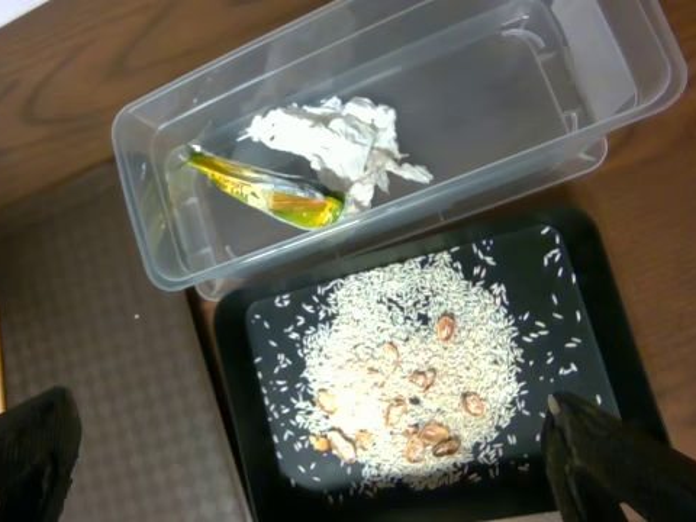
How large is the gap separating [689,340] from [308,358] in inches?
10.31

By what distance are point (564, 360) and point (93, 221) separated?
0.405 meters

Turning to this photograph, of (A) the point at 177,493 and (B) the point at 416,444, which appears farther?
(A) the point at 177,493

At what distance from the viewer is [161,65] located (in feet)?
1.356

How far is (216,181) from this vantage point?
374 millimetres

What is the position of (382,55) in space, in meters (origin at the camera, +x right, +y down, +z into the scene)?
(0.026, -0.163, 0.376)

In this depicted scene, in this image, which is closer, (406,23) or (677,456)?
(677,456)

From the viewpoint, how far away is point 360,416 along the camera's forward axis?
36.1cm

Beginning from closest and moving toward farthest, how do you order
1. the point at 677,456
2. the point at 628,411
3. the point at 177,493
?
the point at 677,456
the point at 628,411
the point at 177,493

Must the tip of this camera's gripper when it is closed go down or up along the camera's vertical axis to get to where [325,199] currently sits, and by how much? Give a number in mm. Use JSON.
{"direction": "up", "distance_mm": 80}

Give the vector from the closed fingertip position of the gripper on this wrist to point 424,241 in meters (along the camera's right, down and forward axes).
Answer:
(0.065, -0.049, 0.267)

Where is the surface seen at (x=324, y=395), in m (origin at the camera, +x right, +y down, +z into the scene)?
(-0.019, 0.104, 0.367)

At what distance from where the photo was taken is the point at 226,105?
13.84 inches

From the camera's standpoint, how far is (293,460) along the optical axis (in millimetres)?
368

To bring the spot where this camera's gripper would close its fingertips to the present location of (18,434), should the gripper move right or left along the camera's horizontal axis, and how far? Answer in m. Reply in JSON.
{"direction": "left", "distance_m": 0.044}

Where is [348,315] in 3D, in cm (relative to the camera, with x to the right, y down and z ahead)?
(0.0, 4.2, 36.8)

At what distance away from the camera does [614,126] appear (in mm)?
284

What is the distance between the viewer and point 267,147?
38.2cm

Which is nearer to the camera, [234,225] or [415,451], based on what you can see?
[415,451]

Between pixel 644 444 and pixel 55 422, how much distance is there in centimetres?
9.9

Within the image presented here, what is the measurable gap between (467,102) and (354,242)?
13.7 cm

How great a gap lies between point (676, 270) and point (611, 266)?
0.040 meters

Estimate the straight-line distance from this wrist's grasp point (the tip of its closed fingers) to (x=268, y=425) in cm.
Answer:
30.0

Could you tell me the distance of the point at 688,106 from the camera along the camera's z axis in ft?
1.123

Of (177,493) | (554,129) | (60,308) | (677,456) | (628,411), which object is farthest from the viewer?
(60,308)

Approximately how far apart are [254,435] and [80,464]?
174 millimetres

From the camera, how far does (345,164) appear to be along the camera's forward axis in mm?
351
